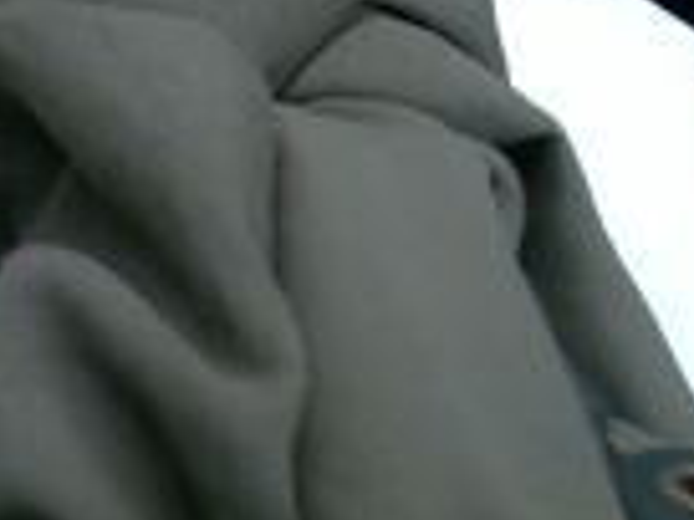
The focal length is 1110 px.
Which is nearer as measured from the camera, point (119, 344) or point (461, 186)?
point (119, 344)

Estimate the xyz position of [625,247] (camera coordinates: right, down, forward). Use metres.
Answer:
(0.095, -0.005, 0.435)

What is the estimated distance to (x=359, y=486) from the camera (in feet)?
0.226

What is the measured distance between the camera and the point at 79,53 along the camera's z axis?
0.082 meters

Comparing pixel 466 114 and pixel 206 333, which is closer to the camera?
pixel 206 333

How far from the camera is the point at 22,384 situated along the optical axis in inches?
2.75

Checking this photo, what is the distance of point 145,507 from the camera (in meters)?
0.068

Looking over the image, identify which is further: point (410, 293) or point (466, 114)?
point (466, 114)

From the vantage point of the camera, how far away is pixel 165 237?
0.248ft

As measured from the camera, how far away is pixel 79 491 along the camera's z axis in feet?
0.219

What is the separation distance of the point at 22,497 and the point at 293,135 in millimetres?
36

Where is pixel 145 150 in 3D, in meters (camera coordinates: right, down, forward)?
(-0.014, -0.008, 0.078)

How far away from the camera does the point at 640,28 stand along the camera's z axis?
0.552m

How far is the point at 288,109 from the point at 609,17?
0.487 metres

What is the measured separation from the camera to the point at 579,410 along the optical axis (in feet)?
0.268

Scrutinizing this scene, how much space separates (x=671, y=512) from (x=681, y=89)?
46.8cm
